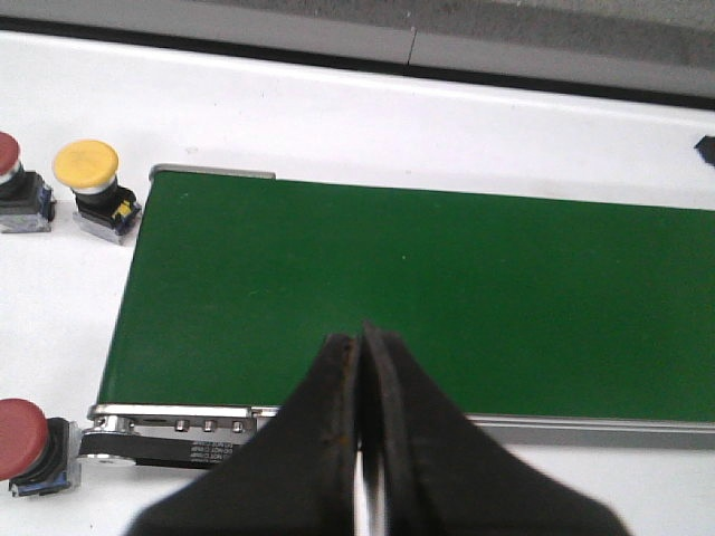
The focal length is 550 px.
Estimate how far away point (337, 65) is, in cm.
52.2
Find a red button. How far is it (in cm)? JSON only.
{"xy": [24, 423], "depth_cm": 26.3}
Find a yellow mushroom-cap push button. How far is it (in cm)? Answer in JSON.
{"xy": [85, 164], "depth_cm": 34.0}
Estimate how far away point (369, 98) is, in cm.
50.1
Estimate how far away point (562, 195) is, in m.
0.468
